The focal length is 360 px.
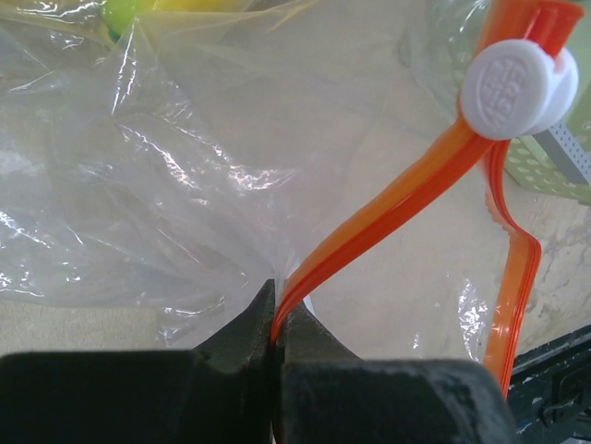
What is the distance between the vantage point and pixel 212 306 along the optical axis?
9.51 inches

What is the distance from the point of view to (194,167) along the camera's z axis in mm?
217

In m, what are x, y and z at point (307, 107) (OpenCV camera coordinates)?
(0.005, -0.077, 0.236)

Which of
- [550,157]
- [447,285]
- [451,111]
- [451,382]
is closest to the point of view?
[451,382]

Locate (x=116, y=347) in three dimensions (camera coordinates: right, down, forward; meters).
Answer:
(-0.115, 0.076, 0.222)

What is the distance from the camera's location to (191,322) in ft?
0.781

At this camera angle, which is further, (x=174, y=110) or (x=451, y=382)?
(x=174, y=110)

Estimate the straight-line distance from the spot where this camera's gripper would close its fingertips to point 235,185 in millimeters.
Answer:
101

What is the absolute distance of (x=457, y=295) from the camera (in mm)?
334

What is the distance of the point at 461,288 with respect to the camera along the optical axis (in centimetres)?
33.4

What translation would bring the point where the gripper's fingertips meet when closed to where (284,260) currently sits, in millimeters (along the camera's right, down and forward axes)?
(-3, 0, 107)

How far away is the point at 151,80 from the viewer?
19.8cm

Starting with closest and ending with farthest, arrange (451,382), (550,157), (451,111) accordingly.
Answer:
(451,382), (550,157), (451,111)

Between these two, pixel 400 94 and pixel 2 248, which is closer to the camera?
pixel 2 248

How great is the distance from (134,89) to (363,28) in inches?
5.98

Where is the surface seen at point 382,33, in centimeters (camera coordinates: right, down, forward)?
(5.7, -13.2, 24.6)

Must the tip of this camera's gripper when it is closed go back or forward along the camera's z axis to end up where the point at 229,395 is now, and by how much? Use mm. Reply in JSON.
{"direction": "back", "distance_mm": 102}

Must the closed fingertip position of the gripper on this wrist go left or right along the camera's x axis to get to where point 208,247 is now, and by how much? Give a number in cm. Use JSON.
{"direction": "left", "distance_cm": 5.1}

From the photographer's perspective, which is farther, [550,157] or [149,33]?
[550,157]

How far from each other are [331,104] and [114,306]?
0.621ft

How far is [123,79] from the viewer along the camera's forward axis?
0.192 meters

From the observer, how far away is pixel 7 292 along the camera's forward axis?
7.58 inches

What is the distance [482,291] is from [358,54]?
0.822 feet

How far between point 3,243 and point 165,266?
0.272ft

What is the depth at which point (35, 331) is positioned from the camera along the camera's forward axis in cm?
20.2

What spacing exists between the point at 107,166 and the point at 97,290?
0.241 ft

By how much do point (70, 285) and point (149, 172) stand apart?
0.258 feet
